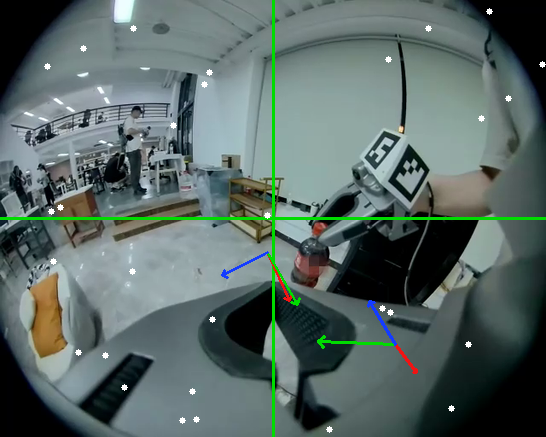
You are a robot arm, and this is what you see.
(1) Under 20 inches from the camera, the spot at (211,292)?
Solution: no
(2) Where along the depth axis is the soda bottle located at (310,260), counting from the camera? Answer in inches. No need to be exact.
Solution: roughly 8 inches
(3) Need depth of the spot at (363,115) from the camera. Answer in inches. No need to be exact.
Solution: roughly 35 inches
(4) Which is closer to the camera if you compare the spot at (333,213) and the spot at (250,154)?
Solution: the spot at (333,213)
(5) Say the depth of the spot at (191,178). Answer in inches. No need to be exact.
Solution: roughly 86 inches
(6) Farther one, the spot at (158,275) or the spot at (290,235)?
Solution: the spot at (290,235)
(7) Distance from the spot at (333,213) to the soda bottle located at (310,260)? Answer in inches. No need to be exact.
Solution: roughly 4 inches
